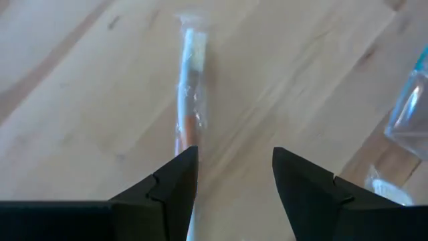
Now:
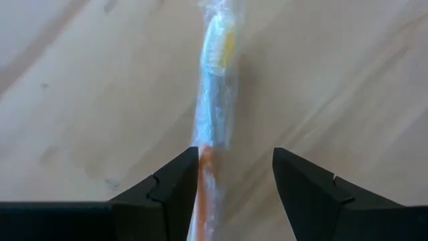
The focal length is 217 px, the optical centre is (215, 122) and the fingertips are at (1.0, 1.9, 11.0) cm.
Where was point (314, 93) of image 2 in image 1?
[262, 82]
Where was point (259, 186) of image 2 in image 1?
[227, 150]
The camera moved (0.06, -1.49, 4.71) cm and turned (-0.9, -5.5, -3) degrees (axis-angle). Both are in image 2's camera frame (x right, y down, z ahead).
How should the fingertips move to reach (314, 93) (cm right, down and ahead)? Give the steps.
Same point in image 1: (262, 82)
Lens distortion: small
Without the rotation = (262, 82) rotated by (0.9, 5.5, 3) degrees = (287, 81)
Shift in x = 287 - 314 = -27 px
Pixels from centre = 287 - 215 = 72 px
Depth = (focal length * move right - pixels from centre * move ahead) / shift = (217 * 0.06 - 72 * 4.71) / (-27) = (13.02 - 339.12) / (-27) = -326.1 / (-27) = 12.1 cm
Right of the camera = (x - centre x) * depth / focal length = (314 - 215) * 12.1 / 217 = 5.5 cm
Down from the camera = (y - centre y) * depth / focal length = (93 - 122) * 12.1 / 217 = -1.6 cm
From the fingertips = (right, down, depth) - fingertips = (5.5, -1.6, 12.1) - (1.0, 1.9, 11.0) = (4.5, -3.5, 1.1) cm
Between the fingers? no
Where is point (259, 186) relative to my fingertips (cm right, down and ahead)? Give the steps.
Same point in image 1: (227, 150)
Lens distortion: small
Without the rotation = (227, 150) rotated by (0.9, 5.5, 3) degrees = (247, 148)
Shift in y = 148 - 186 = -38 px
Pixels from centre = 148 - 122 = 26 px
Depth = (focal length * move down - pixels from centre * move ahead) / shift = (217 * (-1.49) - 26 * 4.71) / (-38) = (-323.33 - 122.46) / (-38) = -445.79 / (-38) = 11.7 cm
Right of the camera = (x - centre x) * depth / focal length = (259 - 215) * 11.7 / 217 = 2.4 cm
Down from the camera = (y - centre y) * depth / focal length = (186 - 122) * 11.7 / 217 = 3.5 cm
From the fingertips = (right, down, depth) - fingertips = (2.4, 3.5, 11.7) - (1.0, 1.9, 11.0) = (1.4, 1.6, 0.7) cm
Between the fingers? maybe
